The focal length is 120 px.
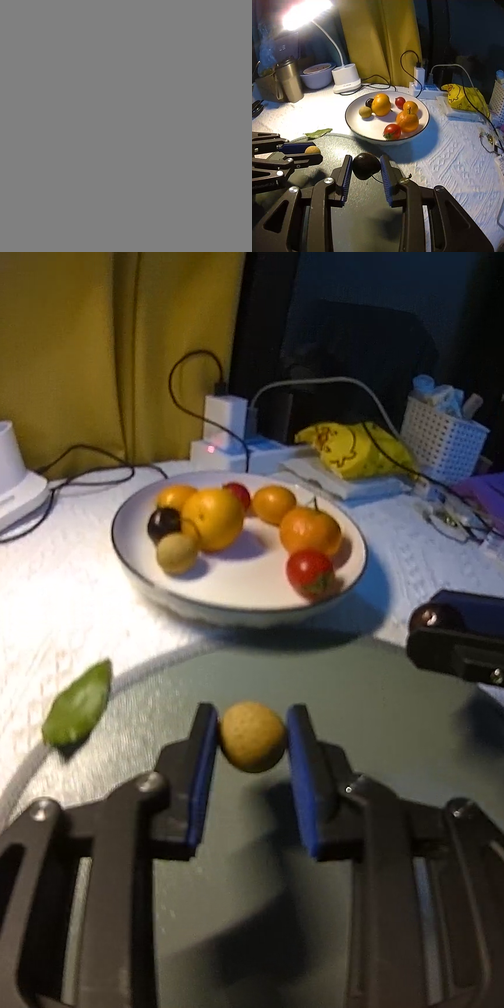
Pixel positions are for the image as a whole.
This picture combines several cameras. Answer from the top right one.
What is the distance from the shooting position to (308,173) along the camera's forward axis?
0.165 m

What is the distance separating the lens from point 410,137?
185mm

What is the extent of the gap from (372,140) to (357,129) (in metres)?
0.063

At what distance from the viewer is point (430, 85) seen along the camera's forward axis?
350 mm

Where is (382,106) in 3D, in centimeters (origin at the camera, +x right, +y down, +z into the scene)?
(1.0, -3.9, 24.4)

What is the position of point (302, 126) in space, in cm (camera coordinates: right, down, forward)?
(-19.1, 0.0, 26.1)

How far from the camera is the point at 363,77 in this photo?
43.7 cm

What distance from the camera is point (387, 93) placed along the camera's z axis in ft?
1.022

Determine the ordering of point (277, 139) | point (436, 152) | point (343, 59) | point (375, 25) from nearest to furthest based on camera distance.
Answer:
point (277, 139) < point (436, 152) < point (375, 25) < point (343, 59)

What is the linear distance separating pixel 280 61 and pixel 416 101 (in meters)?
0.458

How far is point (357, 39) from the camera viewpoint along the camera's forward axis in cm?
31.9

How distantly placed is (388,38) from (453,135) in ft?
1.066

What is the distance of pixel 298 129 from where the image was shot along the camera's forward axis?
252 mm

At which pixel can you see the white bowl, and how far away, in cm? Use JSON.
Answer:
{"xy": [426, 116], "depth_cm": 23.4}

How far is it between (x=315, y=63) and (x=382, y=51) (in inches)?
13.54

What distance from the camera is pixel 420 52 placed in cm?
29.2

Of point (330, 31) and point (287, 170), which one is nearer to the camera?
point (287, 170)

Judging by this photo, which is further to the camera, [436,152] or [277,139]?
[436,152]
